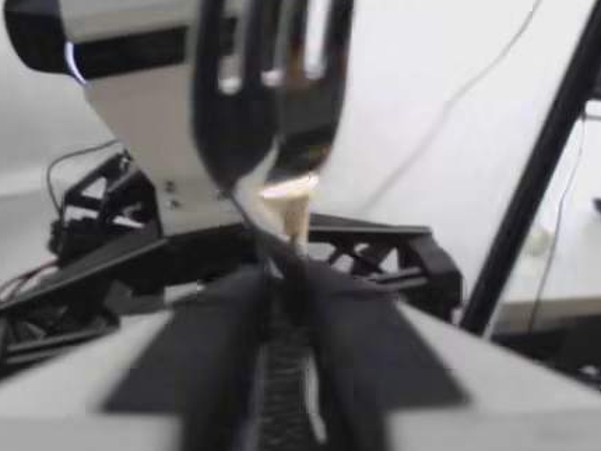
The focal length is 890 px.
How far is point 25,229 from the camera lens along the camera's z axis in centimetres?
75.5

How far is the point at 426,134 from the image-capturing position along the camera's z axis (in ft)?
2.355

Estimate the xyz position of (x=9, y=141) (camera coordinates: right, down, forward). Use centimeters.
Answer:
(-24.2, -7.0, 73.9)

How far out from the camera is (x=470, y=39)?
0.705 m

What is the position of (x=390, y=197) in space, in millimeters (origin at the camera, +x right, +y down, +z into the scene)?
(75, -23, 749)

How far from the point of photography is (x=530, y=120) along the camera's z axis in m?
0.721

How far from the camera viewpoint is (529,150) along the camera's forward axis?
2.385 ft

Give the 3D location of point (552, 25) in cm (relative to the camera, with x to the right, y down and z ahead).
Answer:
(19.6, -15.6, 70.0)

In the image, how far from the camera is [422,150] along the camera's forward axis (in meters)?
0.723

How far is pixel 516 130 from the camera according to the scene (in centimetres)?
72.4

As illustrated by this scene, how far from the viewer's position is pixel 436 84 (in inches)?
27.59

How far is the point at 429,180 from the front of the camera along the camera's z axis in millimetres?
736

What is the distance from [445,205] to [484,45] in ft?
0.439
